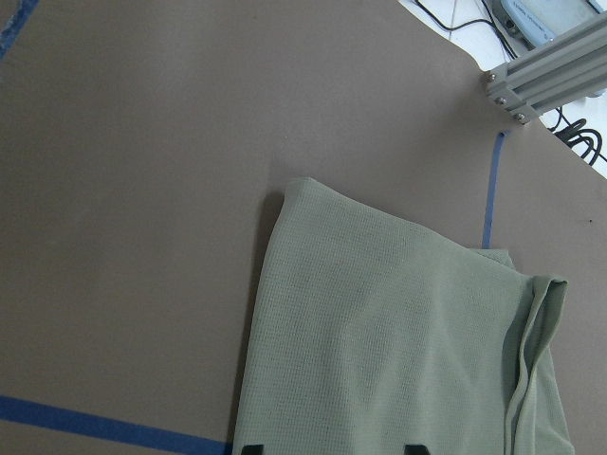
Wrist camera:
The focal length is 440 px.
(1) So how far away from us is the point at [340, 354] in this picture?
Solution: 31.0cm
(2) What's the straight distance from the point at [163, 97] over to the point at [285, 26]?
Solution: 12.2cm
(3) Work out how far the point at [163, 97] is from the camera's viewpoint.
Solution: 27.7cm
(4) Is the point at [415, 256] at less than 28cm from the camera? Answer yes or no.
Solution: No
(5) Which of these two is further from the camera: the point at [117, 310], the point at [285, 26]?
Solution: The point at [285, 26]
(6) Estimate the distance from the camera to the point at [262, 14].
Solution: 32.9cm
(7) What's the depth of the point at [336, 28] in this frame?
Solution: 36.8cm
